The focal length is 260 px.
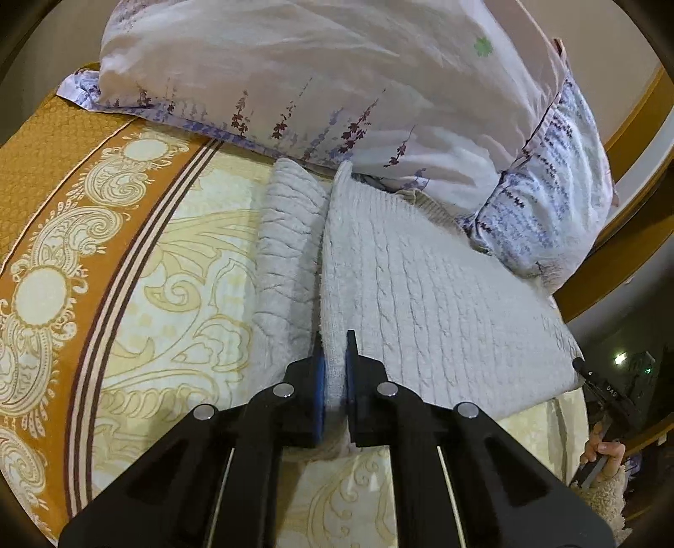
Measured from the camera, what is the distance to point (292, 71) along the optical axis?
150 mm

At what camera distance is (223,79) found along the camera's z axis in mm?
147

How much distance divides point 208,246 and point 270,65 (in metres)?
0.141

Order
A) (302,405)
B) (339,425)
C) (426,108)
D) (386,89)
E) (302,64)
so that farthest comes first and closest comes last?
1. (426,108)
2. (386,89)
3. (302,64)
4. (339,425)
5. (302,405)

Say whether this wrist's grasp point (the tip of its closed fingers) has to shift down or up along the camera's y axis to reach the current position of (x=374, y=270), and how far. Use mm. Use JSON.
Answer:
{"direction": "up", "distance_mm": 37}

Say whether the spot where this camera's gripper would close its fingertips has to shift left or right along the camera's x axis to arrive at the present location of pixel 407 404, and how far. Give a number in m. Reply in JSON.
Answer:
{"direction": "right", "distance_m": 0.022}

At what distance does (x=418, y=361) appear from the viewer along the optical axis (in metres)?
0.153

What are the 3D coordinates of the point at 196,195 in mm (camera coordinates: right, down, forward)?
(-100, -56, 161)

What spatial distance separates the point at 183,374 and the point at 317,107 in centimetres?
20.8

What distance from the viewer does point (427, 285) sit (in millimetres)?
207

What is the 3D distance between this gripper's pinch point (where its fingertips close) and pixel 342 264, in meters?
0.059

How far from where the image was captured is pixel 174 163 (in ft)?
0.545

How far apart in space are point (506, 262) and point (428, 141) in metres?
0.261

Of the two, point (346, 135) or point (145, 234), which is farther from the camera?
point (346, 135)

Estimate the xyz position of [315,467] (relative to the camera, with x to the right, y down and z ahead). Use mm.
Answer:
(-10, 95, 102)

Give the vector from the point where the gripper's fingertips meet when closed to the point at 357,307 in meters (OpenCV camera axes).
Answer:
(0.013, -0.014, 0.025)

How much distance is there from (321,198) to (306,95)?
0.287ft

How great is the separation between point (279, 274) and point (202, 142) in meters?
0.161

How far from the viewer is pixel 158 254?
124 mm

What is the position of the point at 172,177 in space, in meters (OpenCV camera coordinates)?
(-0.123, -0.073, 0.158)

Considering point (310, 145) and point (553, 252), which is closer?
point (310, 145)

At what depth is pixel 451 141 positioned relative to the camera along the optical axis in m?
0.230

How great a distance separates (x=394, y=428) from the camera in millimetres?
63

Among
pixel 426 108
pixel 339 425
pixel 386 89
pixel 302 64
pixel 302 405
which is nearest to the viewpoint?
pixel 302 405

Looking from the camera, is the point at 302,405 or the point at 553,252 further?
the point at 553,252

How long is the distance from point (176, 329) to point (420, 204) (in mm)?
260

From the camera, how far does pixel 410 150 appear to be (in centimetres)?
23.4
